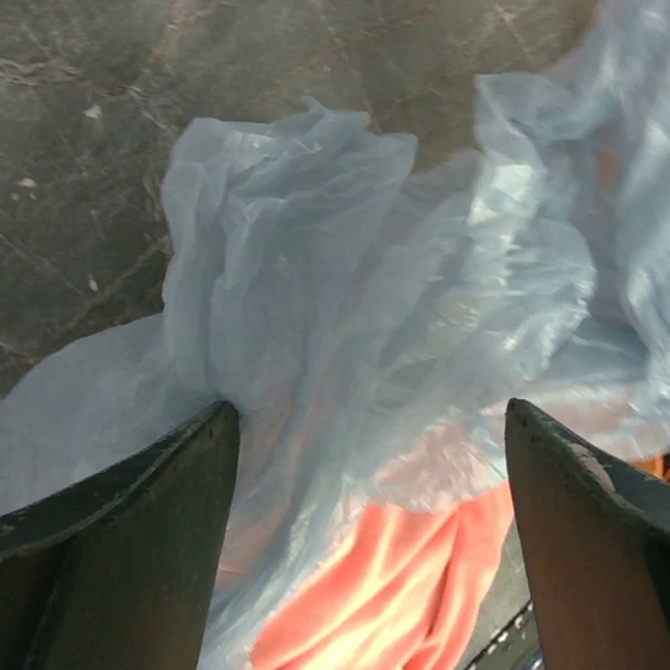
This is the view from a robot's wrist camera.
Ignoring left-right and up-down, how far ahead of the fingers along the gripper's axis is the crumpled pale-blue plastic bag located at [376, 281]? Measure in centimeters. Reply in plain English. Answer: The axial distance from the jaws to the crumpled pale-blue plastic bag located at [376, 281] is 1.4 centimeters.
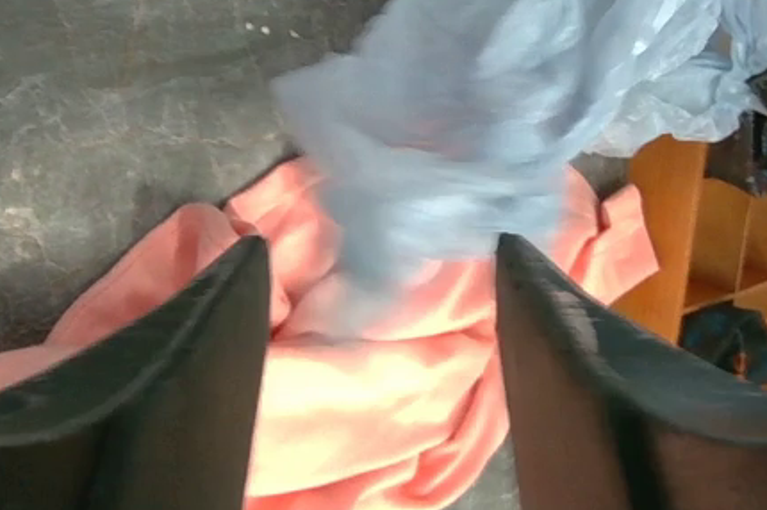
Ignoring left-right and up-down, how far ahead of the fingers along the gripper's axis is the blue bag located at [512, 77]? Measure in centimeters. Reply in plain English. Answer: The axial distance from the jaws to the blue bag located at [512, 77] is 11.1 centimeters.
